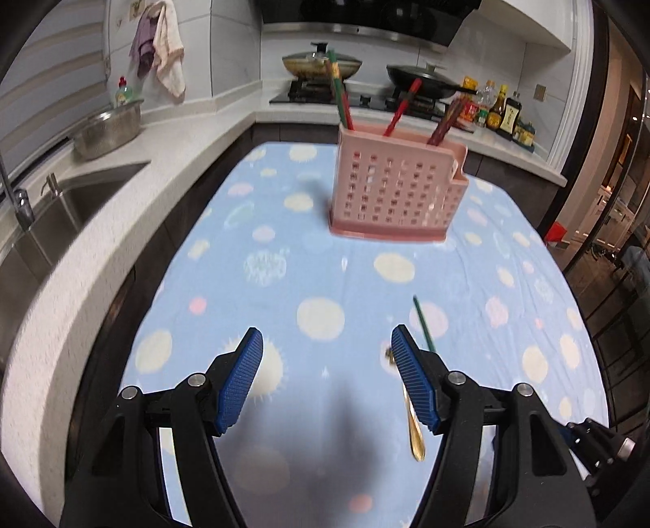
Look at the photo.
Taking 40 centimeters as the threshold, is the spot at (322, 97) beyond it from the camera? Yes
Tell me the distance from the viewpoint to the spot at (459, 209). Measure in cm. Roughly 42.8 centimeters
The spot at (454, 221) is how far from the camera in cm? Roughly 39.7 centimeters
